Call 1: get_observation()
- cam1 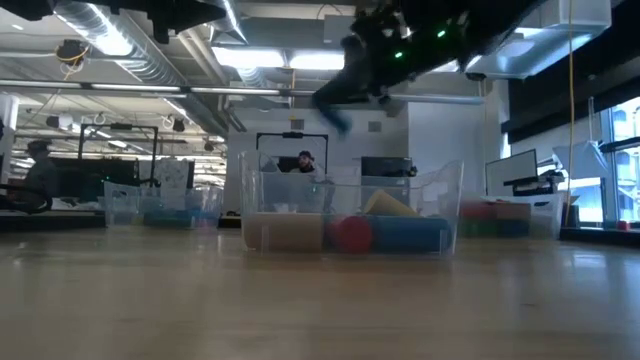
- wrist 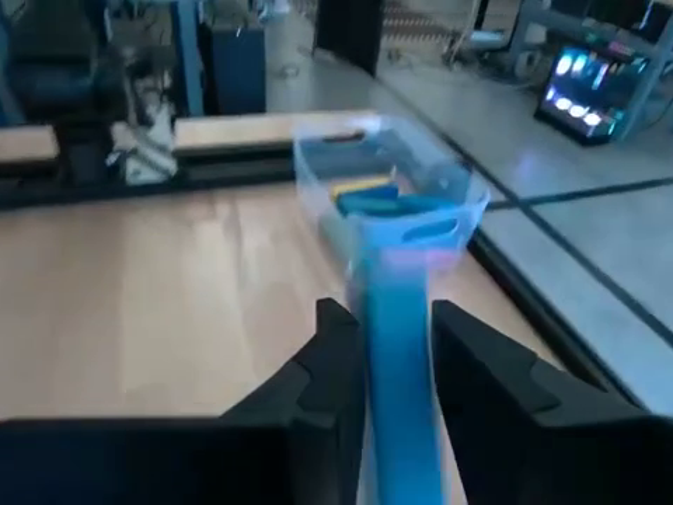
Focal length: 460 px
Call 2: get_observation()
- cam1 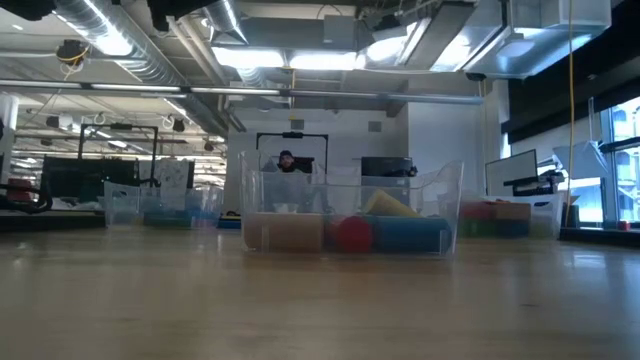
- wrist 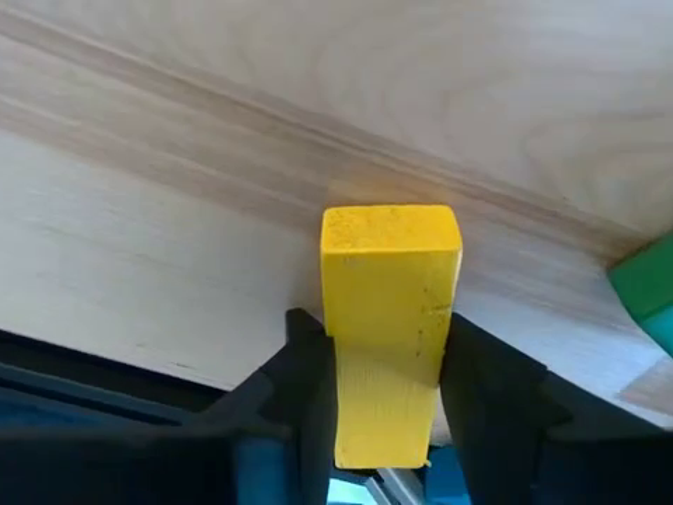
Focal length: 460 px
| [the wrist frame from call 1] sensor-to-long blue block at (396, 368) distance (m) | 0.09 |
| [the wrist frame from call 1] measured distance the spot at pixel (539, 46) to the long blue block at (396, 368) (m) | 4.03 |
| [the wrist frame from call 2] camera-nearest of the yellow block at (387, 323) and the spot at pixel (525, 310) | yellow block at (387, 323) |
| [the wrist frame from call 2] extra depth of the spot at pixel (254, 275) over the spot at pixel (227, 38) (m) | 0.04 |
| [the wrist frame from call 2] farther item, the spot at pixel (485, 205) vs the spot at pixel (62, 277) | spot at pixel (62, 277) |
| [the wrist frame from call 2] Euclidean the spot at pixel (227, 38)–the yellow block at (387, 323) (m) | 0.06 |
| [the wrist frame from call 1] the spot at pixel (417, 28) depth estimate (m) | 3.90 |
